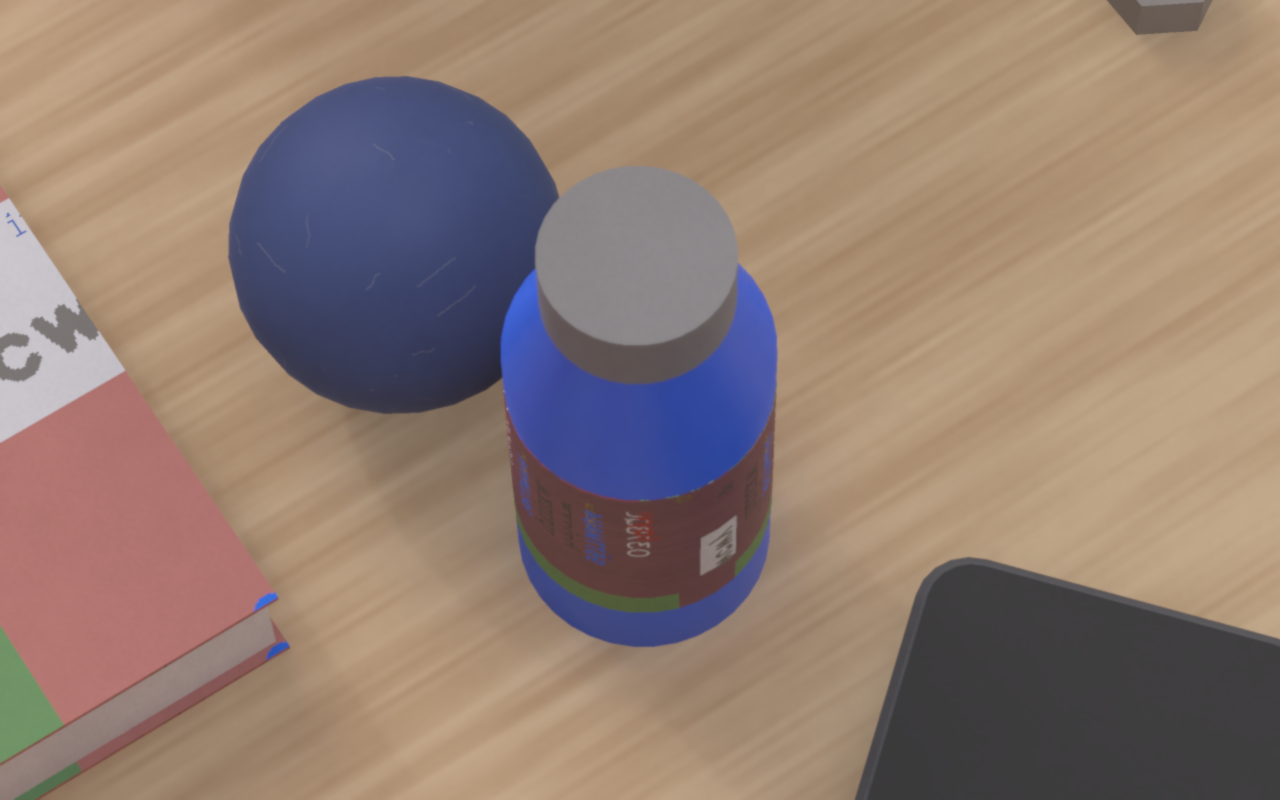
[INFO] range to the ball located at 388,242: 649 millimetres.
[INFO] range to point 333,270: 651 millimetres.
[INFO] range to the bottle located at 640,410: 605 millimetres.
